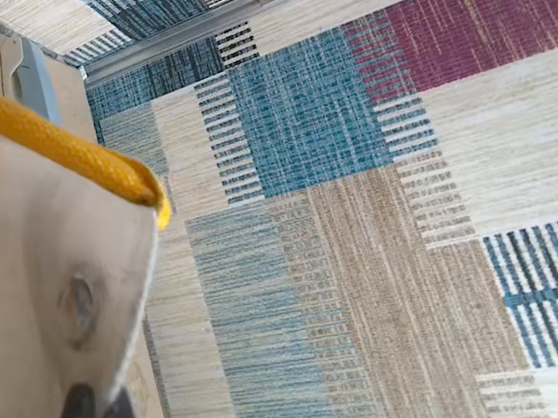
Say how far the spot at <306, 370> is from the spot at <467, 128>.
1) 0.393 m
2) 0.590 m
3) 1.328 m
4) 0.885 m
1)
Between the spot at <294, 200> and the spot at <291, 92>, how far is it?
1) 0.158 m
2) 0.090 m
1)
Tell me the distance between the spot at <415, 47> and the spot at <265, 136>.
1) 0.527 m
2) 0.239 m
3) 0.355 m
2)
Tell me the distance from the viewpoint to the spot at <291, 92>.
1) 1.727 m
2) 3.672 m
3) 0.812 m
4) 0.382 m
3)
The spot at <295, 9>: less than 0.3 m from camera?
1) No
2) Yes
1)
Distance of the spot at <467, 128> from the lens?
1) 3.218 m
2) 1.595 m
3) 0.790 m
3)
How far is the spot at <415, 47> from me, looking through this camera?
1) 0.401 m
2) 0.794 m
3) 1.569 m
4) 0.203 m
2)
